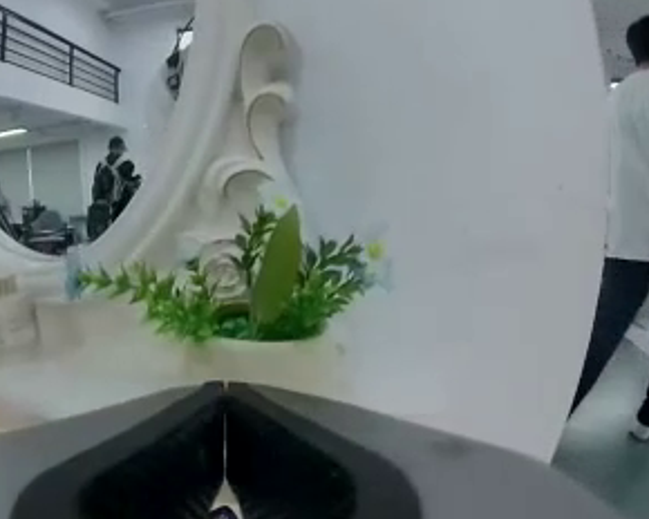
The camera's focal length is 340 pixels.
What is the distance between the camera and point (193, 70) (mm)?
about 263 mm
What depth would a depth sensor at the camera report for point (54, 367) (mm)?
about 279 mm
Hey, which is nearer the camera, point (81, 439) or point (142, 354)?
point (81, 439)
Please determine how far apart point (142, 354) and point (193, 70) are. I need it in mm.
about 302 mm
